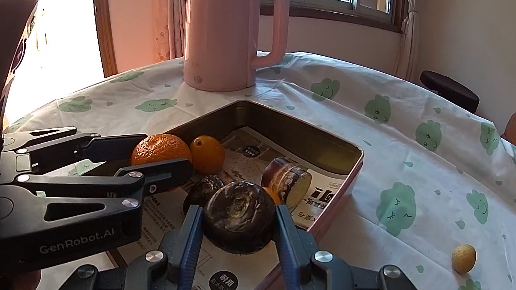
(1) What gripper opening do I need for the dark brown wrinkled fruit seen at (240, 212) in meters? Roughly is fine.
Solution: 0.03
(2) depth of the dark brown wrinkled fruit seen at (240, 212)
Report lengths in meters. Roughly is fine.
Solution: 0.11
